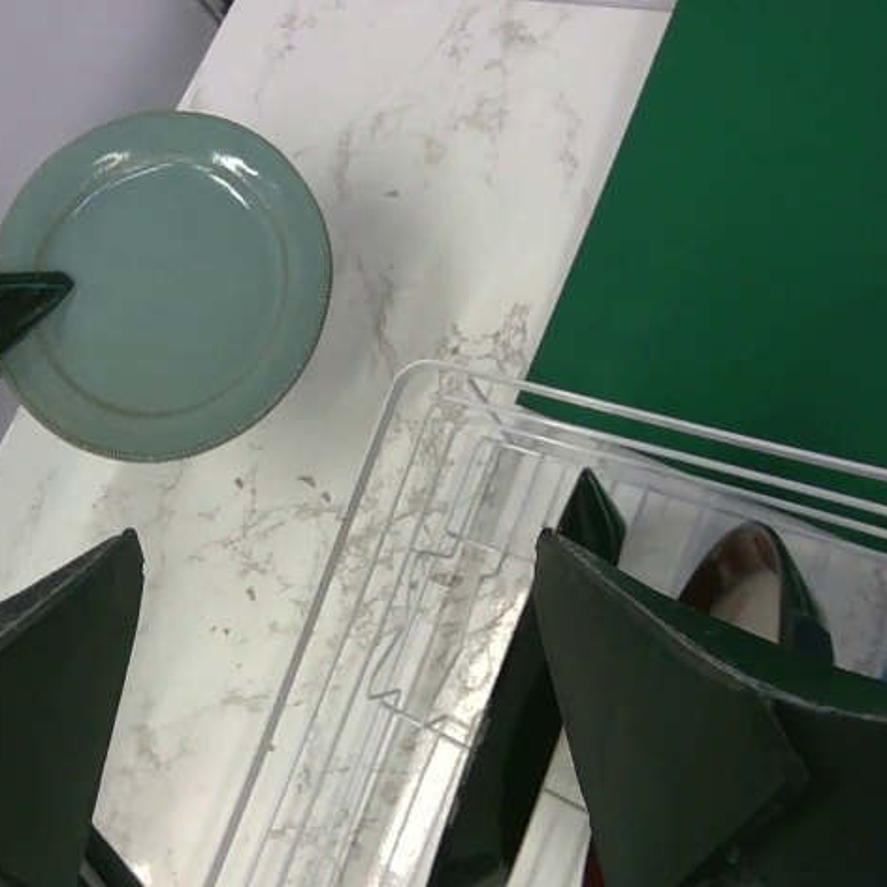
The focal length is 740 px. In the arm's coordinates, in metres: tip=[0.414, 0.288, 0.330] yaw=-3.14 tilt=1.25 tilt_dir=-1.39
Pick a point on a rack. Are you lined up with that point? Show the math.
Rack: pixel (341, 806)
Spot straight below the gripper: (607, 649)
Offset right in the picture ~ -0.173 m
Offset up in the picture ~ -0.089 m
Picture right, in the arm's axes = (cos(yaw), sin(yaw)) = (cos(-3.14), sin(-3.14)) = (-1.000, -0.002)
Picture up, in the arm's axes = (-sin(yaw), cos(yaw)) = (0.002, -1.000)
Move = offset right * picture right + offset up * picture up = -0.173 * (-1.000, -0.002) + (-0.089) * (0.002, -1.000) = (0.173, 0.089) m
Target = tip + move = (0.414, 0.288) + (0.173, 0.089) = (0.587, 0.377) m
Distance to move = sqrt(0.173**2 + 0.089**2) = 0.195 m
Lined up (within 0.02 m)? 0.195 >= 0.02, so no
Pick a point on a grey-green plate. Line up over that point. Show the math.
Grey-green plate: pixel (187, 232)
Spot straight below the gripper: (607, 649)
Offset right in the picture ~ -0.197 m
Offset up in the picture ~ 0.250 m
Picture right, in the arm's axes = (cos(yaw), sin(yaw)) = (cos(-3.14), sin(-3.14)) = (-1.000, -0.002)
Picture up, in the arm's axes = (-sin(yaw), cos(yaw)) = (0.002, -1.000)
Move = offset right * picture right + offset up * picture up = -0.197 * (-1.000, -0.002) + 0.250 * (0.002, -1.000) = (0.198, -0.250) m
Target = tip + move = (0.414, 0.288) + (0.198, -0.250) = (0.612, 0.038) m
Distance to move = sqrt(0.198**2 + (-0.250)**2) = 0.319 m
Already lined up (within 0.02 m)? 0.319 >= 0.02, so no
